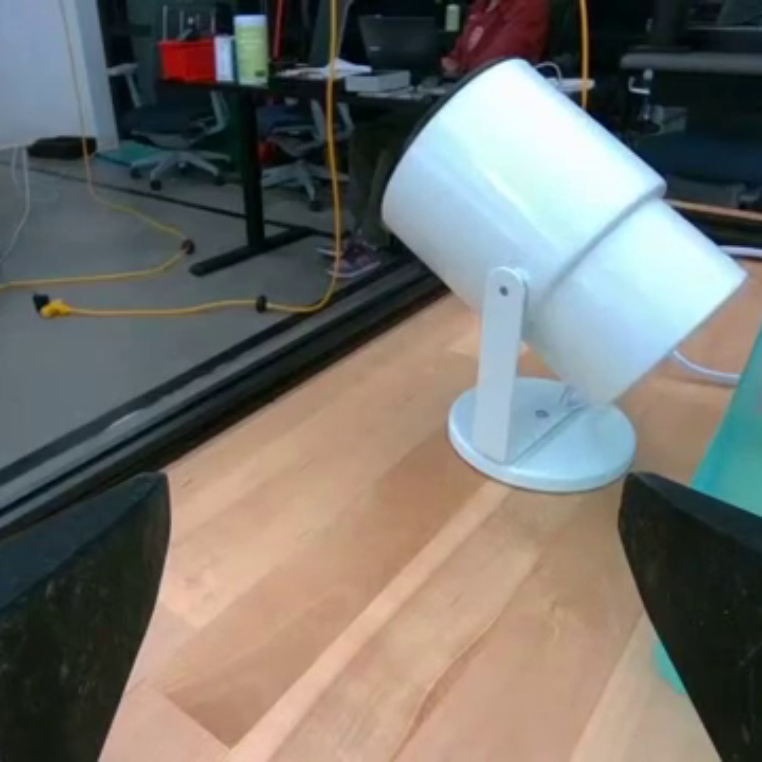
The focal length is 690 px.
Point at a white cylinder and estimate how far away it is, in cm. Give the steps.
Pixel: (523, 193)
Endpoints: (425, 121), (681, 340)
Size in the image = √((681 - 425)² + (340 - 121)²) = 337 px
True size ≈ 14.8 cm
Depth = focal length × true size / size in the image = 690 × 14.8 / 337 = 30.3 cm
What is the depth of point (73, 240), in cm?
317.2
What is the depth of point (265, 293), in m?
2.62
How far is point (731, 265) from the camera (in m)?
0.30
